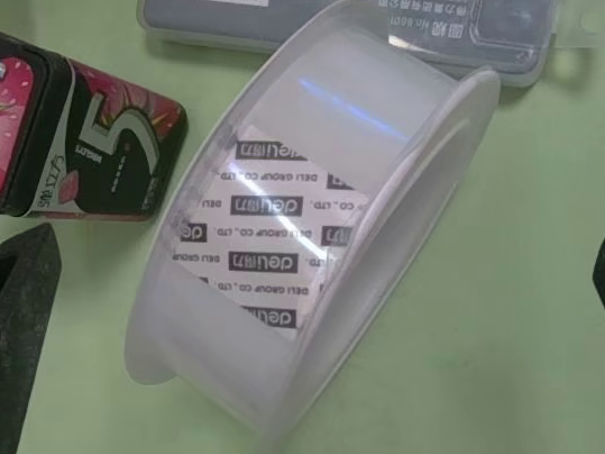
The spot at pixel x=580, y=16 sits eight inches from the camera.
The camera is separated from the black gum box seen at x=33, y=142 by seven inches.
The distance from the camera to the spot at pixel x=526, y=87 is eight inches.
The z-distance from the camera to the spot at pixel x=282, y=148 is five inches.
